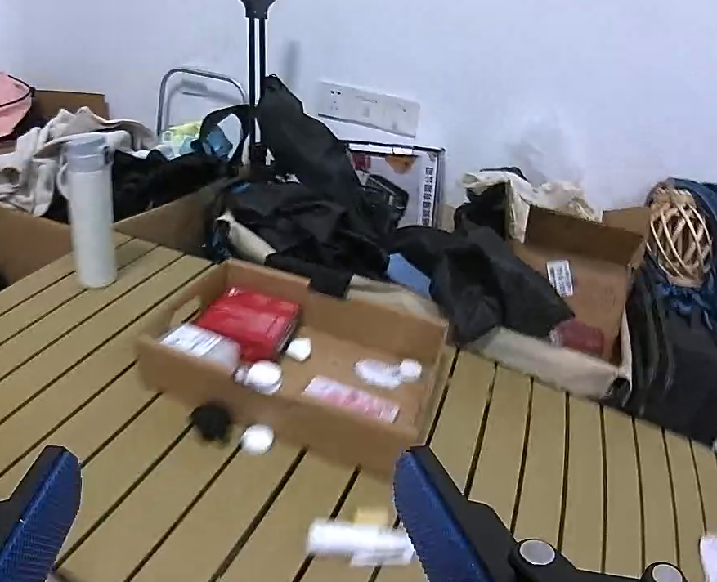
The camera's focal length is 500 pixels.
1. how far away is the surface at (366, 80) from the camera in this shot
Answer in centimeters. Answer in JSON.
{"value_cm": 114.0}
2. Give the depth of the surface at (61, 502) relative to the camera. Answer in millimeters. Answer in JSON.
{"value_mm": 89}
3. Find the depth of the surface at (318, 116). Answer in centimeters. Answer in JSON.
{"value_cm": 121.7}
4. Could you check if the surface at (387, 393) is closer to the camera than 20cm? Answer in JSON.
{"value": false}
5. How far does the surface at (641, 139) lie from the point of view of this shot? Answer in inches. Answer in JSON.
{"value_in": 38.1}
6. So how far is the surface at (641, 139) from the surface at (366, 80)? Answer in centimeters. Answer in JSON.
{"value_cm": 65.9}
